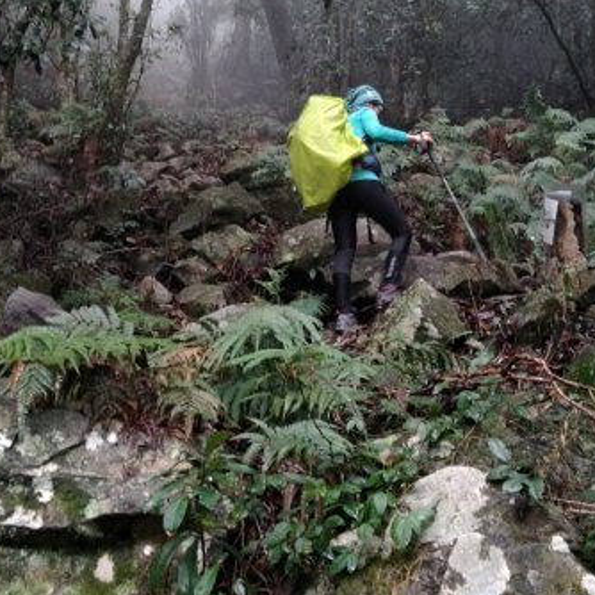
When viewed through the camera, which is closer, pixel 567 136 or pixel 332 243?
pixel 332 243

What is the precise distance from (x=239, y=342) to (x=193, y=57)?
24.0m

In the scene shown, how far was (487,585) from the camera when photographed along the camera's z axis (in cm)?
266

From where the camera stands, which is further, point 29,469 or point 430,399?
point 430,399

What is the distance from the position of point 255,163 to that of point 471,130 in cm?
349

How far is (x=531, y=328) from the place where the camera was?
4.62 metres

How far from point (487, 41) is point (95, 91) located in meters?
10.1

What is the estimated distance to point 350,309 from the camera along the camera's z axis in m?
5.93

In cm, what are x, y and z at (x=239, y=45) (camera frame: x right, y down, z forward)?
(-193, -837, 2532)

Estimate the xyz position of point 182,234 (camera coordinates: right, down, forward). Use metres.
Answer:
(-1.23, -0.68, 8.35)

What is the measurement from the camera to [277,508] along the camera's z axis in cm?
300

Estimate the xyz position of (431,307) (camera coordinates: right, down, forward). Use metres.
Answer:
(0.80, 0.05, 4.62)

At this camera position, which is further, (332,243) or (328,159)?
(332,243)

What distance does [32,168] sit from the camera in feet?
30.7

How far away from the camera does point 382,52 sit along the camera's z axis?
46.1 feet

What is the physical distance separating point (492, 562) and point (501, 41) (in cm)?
1591

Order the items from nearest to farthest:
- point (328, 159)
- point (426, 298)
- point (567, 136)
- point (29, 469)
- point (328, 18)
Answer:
point (29, 469), point (426, 298), point (328, 159), point (567, 136), point (328, 18)

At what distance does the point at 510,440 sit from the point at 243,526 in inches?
46.5

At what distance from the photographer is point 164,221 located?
8.71 meters

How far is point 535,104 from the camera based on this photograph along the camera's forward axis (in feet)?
33.6

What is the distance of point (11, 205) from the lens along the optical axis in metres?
8.00

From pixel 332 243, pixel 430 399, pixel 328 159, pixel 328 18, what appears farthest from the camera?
pixel 328 18

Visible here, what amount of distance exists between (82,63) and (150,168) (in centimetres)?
563
